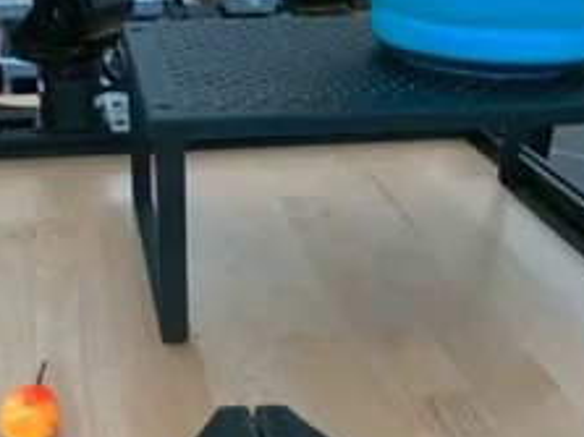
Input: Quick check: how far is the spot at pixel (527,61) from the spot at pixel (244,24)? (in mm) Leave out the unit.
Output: 204
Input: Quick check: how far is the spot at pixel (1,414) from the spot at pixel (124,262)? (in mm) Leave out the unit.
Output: 193
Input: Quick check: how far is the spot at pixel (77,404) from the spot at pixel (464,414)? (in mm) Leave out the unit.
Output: 201
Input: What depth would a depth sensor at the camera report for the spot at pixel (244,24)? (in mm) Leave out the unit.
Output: 611
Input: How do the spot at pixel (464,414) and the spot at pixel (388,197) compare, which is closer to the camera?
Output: spot at pixel (464,414)
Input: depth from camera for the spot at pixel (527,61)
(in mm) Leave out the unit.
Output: 500
